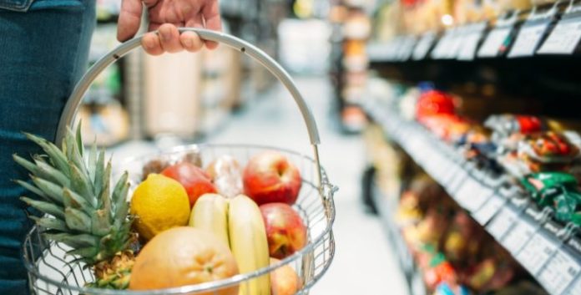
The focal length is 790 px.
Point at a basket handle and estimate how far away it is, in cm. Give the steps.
Pixel: (204, 35)
Edge pixels: (83, 75), (296, 88)
Apparent size = sqrt((296 - 83)^2 + (88 - 75)^2) = 213 px
True size: about 25.6 cm
Depth = focal length * true size / apparent size = 790 * 25.6 / 213 = 94.9 cm
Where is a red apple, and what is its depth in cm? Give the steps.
Pixel: (271, 179)
Edge pixels: (244, 170), (300, 189)
Apparent size = sqrt((300 - 244)^2 + (189 - 170)^2) = 59 px
True size: about 8.1 cm
Depth = focal length * true size / apparent size = 790 * 8.1 / 59 = 108.5 cm
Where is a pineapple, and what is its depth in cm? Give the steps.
Pixel: (82, 206)
Edge pixels: (32, 134), (127, 285)
Apparent size = sqrt((127 - 32)^2 + (285 - 134)^2) = 178 px
True size: about 19.8 cm
Depth = focal length * true size / apparent size = 790 * 19.8 / 178 = 87.9 cm
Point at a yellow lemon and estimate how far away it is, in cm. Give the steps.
Pixel: (159, 205)
Edge pixels: (139, 236), (176, 181)
Apparent size = sqrt((176 - 139)^2 + (236 - 181)^2) = 66 px
True size: about 7.7 cm
Depth = focal length * true size / apparent size = 790 * 7.7 / 66 = 92.2 cm
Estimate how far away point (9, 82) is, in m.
0.981
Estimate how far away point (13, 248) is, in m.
1.001
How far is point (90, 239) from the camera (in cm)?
87.6
